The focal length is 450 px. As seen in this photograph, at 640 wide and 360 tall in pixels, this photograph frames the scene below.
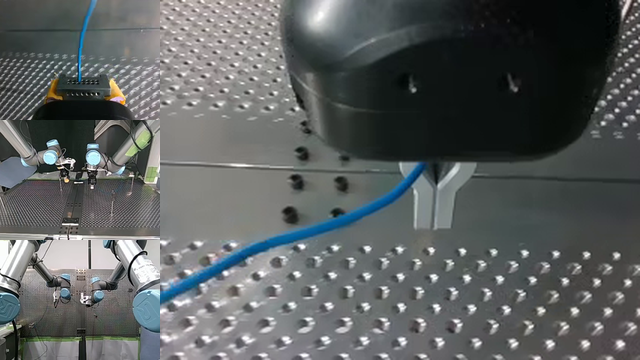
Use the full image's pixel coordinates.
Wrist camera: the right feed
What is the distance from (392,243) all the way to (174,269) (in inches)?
4.97

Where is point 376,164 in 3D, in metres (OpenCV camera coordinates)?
(-0.017, -0.012, 0.334)

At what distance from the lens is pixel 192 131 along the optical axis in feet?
1.124

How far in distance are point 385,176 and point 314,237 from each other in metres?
0.073

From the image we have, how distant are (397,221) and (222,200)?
0.377ft

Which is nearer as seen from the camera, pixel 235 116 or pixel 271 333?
pixel 271 333

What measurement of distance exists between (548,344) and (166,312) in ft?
0.665

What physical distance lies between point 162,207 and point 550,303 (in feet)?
0.802

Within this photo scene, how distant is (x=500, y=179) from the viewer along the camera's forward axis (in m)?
0.333

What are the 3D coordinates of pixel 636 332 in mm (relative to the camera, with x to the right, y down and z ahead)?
(132, 85, 254)

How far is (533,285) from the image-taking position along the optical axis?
270mm

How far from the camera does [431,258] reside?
277 mm

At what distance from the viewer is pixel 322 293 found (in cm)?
25.4

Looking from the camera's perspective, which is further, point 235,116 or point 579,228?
point 235,116

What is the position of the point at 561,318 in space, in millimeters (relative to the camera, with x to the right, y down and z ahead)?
(91, 78, 256)

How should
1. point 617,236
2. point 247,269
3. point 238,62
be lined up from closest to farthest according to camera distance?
point 247,269, point 617,236, point 238,62

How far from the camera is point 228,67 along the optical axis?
1.334 feet

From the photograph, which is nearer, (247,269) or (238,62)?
(247,269)

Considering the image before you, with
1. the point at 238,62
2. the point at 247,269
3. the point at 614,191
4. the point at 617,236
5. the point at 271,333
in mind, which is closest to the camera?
the point at 271,333

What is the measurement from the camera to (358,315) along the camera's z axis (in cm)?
24.6

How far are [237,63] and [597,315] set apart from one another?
35.2 centimetres

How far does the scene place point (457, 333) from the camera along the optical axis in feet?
0.799

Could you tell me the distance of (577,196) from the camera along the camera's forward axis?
327 mm
